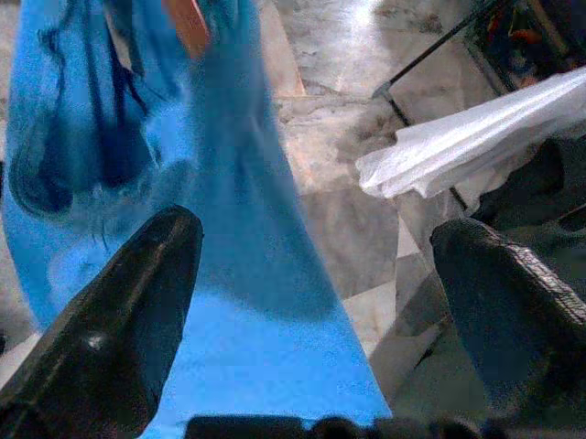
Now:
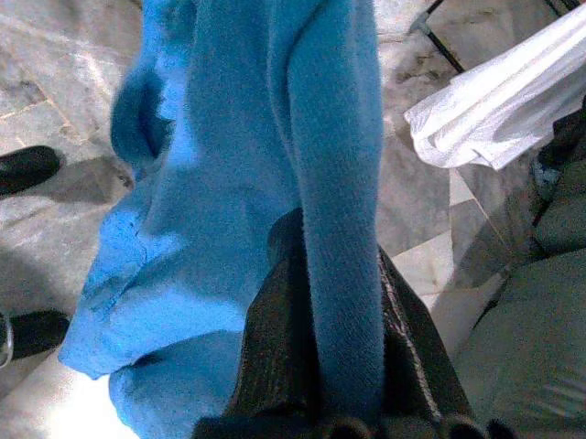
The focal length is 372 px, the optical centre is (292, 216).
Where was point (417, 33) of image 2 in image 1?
[379, 99]
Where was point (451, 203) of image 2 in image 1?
[398, 255]
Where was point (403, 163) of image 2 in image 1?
[357, 214]
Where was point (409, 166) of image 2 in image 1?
[362, 218]
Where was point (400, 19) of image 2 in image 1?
[365, 85]
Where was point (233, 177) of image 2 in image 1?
moved
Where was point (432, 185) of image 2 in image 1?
[382, 236]
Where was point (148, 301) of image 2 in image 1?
hidden
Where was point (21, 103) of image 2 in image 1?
out of view
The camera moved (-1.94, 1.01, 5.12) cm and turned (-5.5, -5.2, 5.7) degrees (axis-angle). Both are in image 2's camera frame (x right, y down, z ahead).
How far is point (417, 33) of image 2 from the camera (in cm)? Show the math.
In image 1: (379, 99)
Lens distortion: small
Corrected for the turn = (379, 99) rotated by (5.5, 5.2, -5.7) degrees = (405, 44)
Parallax in x = 405 - 417 = -12 px
Pixels from centre = 405 - 292 = 113 px
Depth = (focal length * move right - pixels from centre * move ahead) / parallax = (372 * (-1.94) - 113 * 5.12) / (-12) = (-721.68 - 578.56) / (-12) = -1300.24 / (-12) = 108.4 cm
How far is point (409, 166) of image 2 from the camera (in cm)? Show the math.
In image 1: (362, 218)
Lens distortion: small
Corrected for the turn = (362, 218) rotated by (5.5, 5.2, -5.7) degrees = (396, 173)
Parallax in x = 396 - 409 = -13 px
Pixels from centre = 396 - 292 = 104 px
Depth = (focal length * move right - pixels from centre * move ahead) / parallax = (372 * (-1.94) - 104 * 5.12) / (-13) = (-721.68 - 532.48) / (-13) = -1254.16 / (-13) = 96.5 cm
